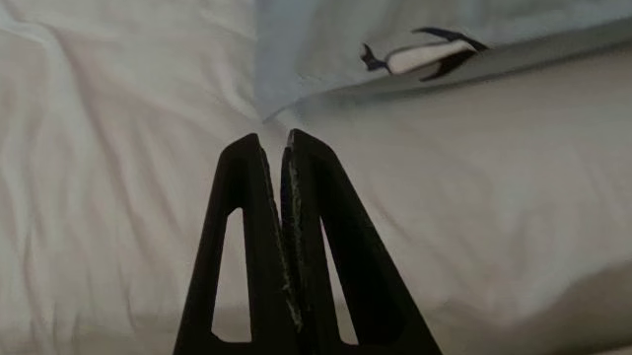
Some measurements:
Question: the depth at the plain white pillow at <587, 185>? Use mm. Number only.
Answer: 474

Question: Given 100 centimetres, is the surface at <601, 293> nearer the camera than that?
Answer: yep

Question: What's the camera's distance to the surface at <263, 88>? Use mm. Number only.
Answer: 405

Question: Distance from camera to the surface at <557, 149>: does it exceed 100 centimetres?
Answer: nope

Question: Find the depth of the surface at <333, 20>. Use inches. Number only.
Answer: 16.2

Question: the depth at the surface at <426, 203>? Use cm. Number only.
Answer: 44.7

